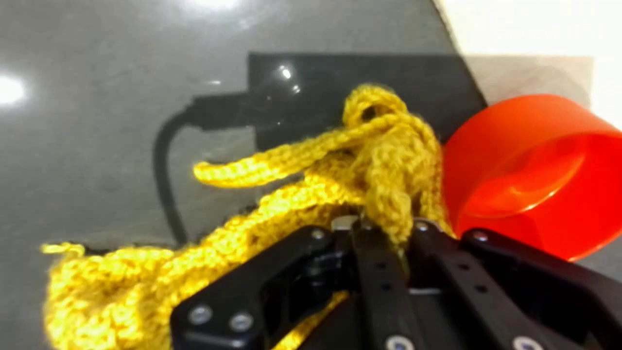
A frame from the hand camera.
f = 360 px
> distance from camera to the bunched yellow knitted cloth located at [145, 291]?
Somewhere near 152 mm.
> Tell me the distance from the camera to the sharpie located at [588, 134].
This photo doesn't show any sharpie.
> Locate the red cup and estimate the distance from the camera (mm).
[530, 160], 180 mm
